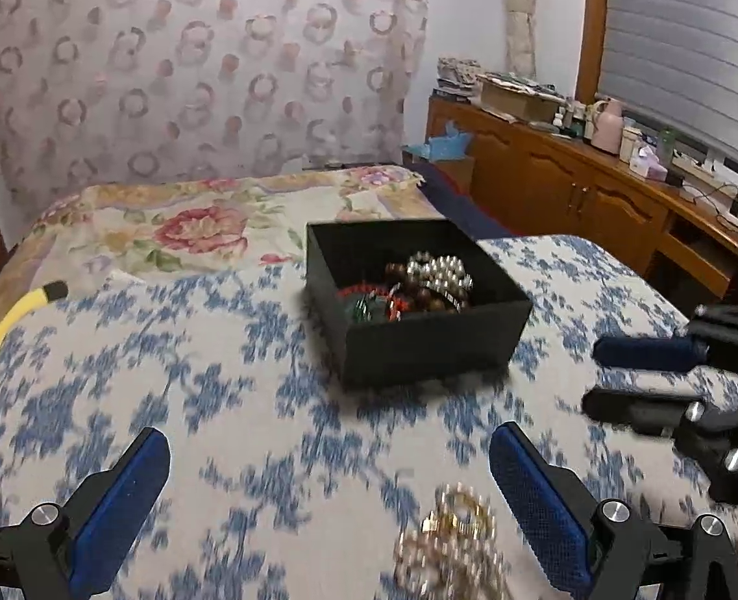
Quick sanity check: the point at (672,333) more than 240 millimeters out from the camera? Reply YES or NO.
YES

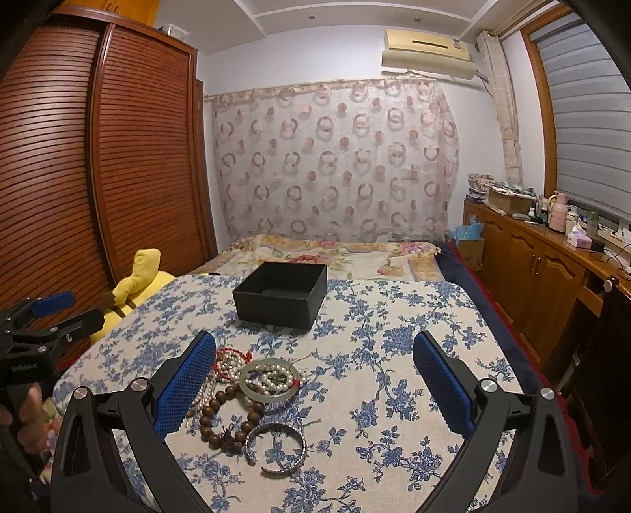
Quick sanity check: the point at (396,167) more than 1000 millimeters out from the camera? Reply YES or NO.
YES

